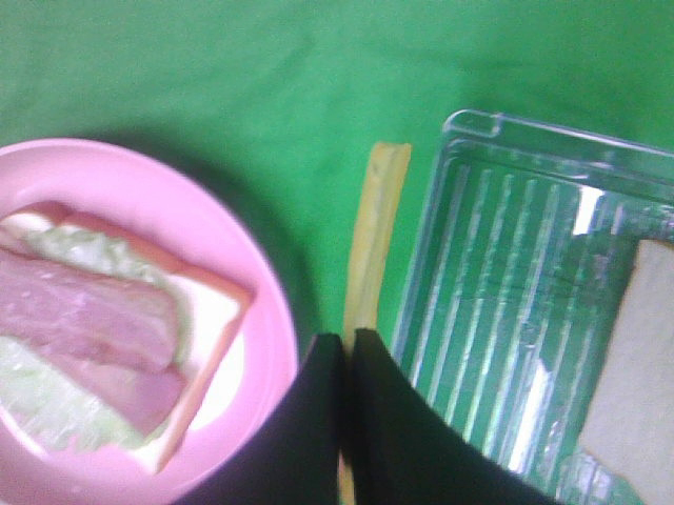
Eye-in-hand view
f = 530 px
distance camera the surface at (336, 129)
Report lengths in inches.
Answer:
10.4 in
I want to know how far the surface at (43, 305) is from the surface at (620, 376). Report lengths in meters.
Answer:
0.273 m
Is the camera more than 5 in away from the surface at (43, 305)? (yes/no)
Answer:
yes
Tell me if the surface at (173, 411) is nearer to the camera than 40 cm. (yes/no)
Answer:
yes
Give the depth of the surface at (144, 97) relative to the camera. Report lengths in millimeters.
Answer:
272 mm
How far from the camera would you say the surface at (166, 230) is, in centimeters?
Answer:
27.4 cm
